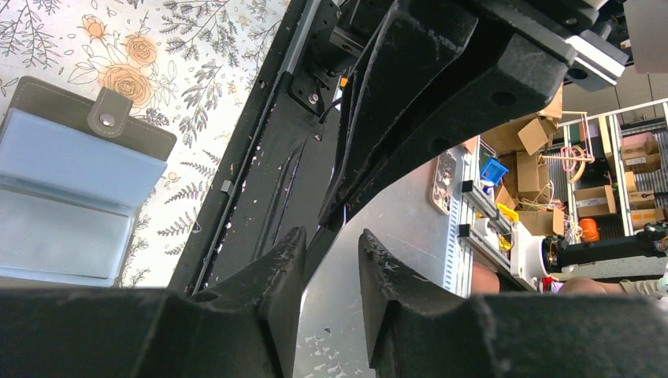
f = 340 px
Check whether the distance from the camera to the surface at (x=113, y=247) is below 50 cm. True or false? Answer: True.
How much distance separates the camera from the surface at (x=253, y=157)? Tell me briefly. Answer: The surface at (x=253, y=157) is at a depth of 39.7 cm.
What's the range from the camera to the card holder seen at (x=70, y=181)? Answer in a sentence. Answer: The camera sees the card holder seen at (x=70, y=181) at a depth of 25.2 cm.
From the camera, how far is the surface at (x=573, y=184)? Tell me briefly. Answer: The surface at (x=573, y=184) is at a depth of 399.0 cm.
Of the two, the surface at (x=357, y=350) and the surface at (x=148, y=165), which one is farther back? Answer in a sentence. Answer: From the camera's viewpoint, the farther of the surface at (x=357, y=350) and the surface at (x=148, y=165) is the surface at (x=357, y=350).
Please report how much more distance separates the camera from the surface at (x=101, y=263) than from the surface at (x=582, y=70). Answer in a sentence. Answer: The camera's distance to the surface at (x=101, y=263) is greater than its distance to the surface at (x=582, y=70) by 16.7 cm.
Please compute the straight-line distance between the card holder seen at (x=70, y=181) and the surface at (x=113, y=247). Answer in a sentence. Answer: A string stretched from the card holder seen at (x=70, y=181) to the surface at (x=113, y=247) would measure 6.1 cm.
